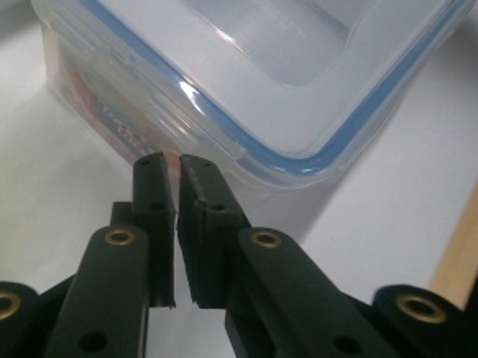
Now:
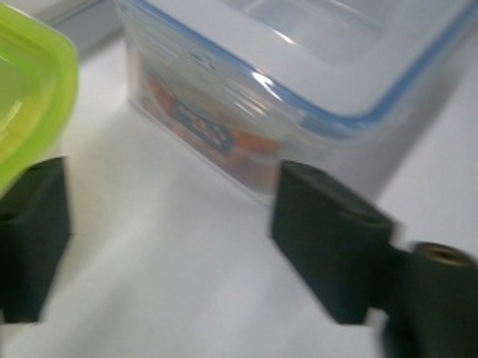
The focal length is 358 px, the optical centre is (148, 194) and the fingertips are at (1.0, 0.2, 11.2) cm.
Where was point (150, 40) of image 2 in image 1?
[63, 24]
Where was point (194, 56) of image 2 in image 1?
[116, 53]
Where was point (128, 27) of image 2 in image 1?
[36, 4]
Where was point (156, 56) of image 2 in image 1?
[72, 48]
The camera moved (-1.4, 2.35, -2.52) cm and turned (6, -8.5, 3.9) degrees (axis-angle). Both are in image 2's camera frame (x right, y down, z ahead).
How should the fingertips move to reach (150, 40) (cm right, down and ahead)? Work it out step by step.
Same point in image 1: (63, 24)
Lens distortion: small
Without the rotation = (63, 24) rotated by (-6, 8.5, -3.9) degrees = (111, 75)
Disparity in x = 111 − 150 = -39 px
Pixels from centre = 111 − 148 = -37 px
Depth = (focal length × move right − pixels from centre × move ahead) ÷ disparity = (358 × (-1.4) − (-37) × (-2.52)) ÷ (-39) = (-501.2 − 93.24) ÷ (-39) = -594.44 ÷ (-39) = 15.2 cm
Right of the camera = (x − centre x) × depth ÷ focal length = (150 − 148) × 15.2 ÷ 358 = 0.1 cm
Down from the camera = (y − centre y) × depth ÷ focal length = (40 − 194) × 15.2 ÷ 358 = -6.5 cm
Offset = (right, down, depth) − fingertips = (0.1, -6.5, 15.2) − (1.0, 0.2, 11.2) = (-0.9, -6.7, 4.0) cm
Between the fingers? no
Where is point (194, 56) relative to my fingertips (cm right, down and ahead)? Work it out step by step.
Same point in image 1: (116, 53)
Lens distortion: small
Without the rotation = (116, 53) rotated by (-6, 8.5, -3.9) degrees = (161, 96)
Disparity in y = 96 − 56 = 40 px
Pixels from centre = 96 − 194 = -98 px
Depth = (focal length × move down − pixels from centre × move ahead) ÷ disparity = (358 × 2.35 − (-98) × (-2.52)) ÷ 40 = (841.3 − 246.96) ÷ 40 = 594.34 ÷ 40 = 14.9 cm
Right of the camera = (x − centre x) × depth ÷ focal length = (194 − 148) × 14.9 ÷ 358 = 1.9 cm
Down from the camera = (y − centre y) × depth ÷ focal length = (56 − 194) × 14.9 ÷ 358 = -5.7 cm
Offset = (right, down, depth) − fingertips = (1.9, -5.7, 14.9) − (1.0, 0.2, 11.2) = (0.9, -5.9, 3.7) cm
Between the fingers? no
